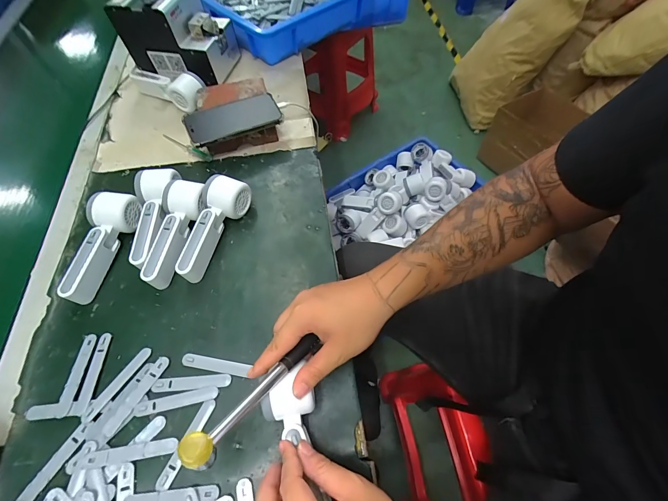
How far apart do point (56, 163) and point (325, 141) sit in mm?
1371

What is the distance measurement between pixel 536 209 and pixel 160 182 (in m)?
0.513

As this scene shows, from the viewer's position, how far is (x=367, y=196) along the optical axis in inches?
38.65

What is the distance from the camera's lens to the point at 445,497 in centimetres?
88.8

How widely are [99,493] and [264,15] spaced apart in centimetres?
89.3

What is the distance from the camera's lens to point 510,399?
386 millimetres

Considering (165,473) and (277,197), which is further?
(277,197)

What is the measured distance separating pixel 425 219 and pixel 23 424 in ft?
2.811

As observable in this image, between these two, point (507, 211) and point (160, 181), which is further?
point (160, 181)

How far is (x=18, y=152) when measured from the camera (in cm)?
148.7

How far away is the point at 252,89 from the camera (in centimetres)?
60.1

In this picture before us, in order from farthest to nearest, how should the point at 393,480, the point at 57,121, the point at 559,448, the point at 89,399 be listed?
the point at 57,121 > the point at 393,480 > the point at 89,399 > the point at 559,448

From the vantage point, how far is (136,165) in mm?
568

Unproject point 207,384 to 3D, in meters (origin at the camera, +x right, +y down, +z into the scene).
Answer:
(-0.154, 0.163, 0.385)

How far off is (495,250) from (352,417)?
249 millimetres

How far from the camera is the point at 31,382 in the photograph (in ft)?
1.257

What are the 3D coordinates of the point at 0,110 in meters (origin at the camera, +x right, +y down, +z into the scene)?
(-1.421, -0.596, 1.346)

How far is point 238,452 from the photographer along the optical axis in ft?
1.148

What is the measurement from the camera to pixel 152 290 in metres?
0.448

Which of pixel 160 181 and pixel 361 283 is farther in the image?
pixel 160 181

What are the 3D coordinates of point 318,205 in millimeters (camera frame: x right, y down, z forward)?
(-25, -73, 518)

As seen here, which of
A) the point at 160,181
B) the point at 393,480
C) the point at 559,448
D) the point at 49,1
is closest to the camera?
the point at 559,448

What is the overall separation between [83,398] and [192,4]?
26.75 inches
